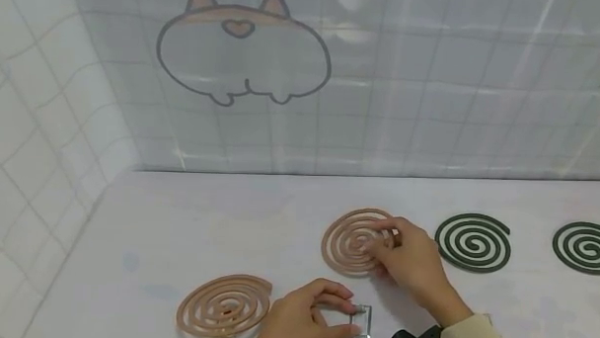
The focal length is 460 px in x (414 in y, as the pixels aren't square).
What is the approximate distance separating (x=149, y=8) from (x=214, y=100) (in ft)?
0.464

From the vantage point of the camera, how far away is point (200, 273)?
635 mm

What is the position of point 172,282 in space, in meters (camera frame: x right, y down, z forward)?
(-0.165, 0.166, 0.629)

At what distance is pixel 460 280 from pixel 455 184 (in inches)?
7.86

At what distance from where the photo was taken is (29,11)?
534 mm

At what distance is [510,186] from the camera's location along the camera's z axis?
70.1 centimetres

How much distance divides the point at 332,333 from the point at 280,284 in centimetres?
11.7

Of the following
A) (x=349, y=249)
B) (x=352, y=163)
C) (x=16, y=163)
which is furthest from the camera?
(x=352, y=163)

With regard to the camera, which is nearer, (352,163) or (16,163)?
(16,163)

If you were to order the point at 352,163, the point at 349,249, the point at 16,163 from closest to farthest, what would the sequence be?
1. the point at 16,163
2. the point at 349,249
3. the point at 352,163

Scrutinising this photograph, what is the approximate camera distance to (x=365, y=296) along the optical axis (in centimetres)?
58.3

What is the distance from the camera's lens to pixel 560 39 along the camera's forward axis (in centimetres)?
51.5

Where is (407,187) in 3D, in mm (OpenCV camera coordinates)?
(174, 32, 721)

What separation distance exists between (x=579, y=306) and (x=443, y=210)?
0.770 ft

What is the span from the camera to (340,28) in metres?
0.550

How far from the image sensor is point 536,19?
1.639ft

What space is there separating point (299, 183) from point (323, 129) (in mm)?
121

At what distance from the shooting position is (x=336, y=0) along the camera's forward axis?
52.1 cm

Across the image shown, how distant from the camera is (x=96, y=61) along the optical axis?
2.078 feet

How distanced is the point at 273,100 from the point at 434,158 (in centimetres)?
26.3

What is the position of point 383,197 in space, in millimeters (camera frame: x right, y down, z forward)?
(131, 50, 710)

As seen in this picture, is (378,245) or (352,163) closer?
(378,245)

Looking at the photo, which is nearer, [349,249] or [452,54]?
[452,54]
